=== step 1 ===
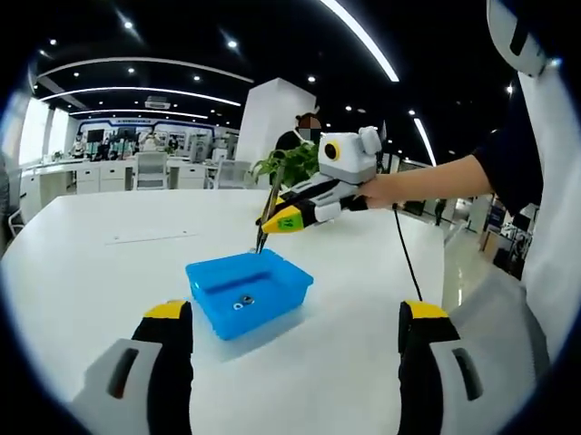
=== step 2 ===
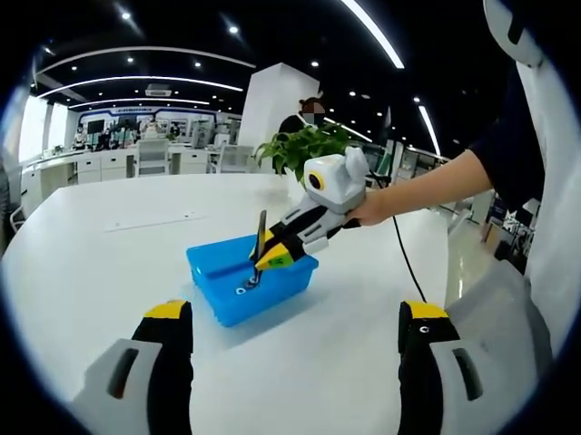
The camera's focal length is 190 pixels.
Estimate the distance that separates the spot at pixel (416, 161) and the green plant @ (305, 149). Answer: Approximately 5593 mm
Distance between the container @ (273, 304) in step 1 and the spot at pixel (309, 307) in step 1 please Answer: Approximately 82 mm
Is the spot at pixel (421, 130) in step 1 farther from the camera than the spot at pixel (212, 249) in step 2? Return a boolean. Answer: True
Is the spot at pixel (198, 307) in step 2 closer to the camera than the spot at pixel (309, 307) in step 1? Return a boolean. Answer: True
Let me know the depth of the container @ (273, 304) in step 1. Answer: Approximately 242 mm
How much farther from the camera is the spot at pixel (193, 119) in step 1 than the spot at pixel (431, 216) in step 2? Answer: 3722 mm
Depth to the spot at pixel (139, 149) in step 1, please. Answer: Approximately 3756 mm
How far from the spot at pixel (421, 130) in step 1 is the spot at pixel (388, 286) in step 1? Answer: Approximately 4725 mm
